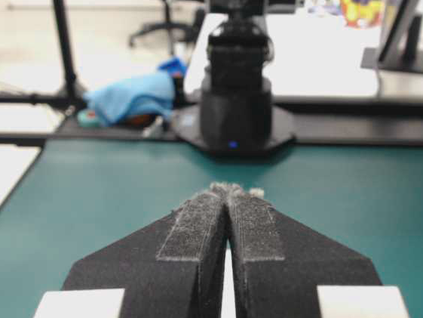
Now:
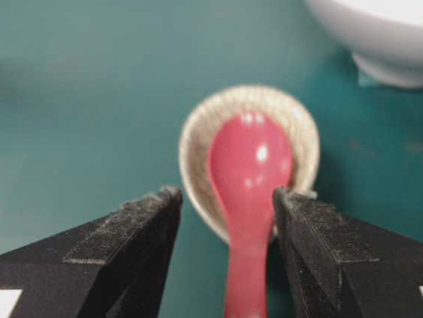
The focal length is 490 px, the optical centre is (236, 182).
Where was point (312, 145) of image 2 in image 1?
out of view
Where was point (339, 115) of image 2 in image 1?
out of view
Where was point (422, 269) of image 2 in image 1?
on the gripper
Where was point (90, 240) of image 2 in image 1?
on the gripper
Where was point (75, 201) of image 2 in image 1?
out of view
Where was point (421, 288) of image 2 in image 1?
on the gripper
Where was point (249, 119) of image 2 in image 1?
out of view
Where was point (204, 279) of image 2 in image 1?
out of view
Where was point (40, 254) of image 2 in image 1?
on the gripper
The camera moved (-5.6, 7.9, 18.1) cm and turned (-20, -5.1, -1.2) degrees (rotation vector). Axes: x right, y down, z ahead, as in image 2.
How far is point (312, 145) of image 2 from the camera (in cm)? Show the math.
Same point in image 1: out of view, so can't triangulate
Depth by eye ≈ 22.2 cm
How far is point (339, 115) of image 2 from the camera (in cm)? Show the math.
Same point in image 1: out of view, so can't triangulate
Depth by eye ≈ 27.2 cm
